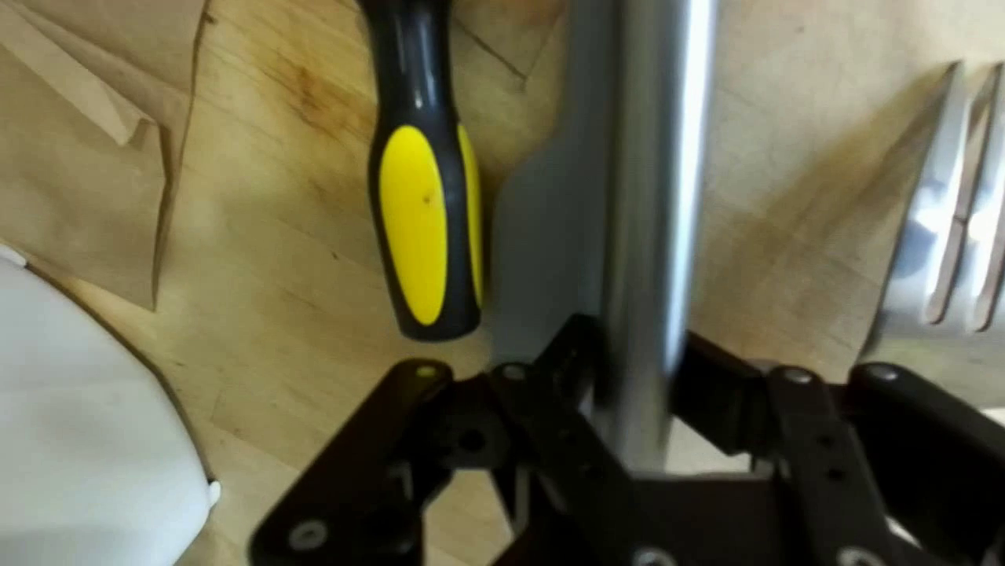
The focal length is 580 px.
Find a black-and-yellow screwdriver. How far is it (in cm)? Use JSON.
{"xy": [424, 170], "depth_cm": 13.8}
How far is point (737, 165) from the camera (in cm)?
14.8
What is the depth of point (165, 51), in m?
0.167
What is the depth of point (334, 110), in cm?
16.5
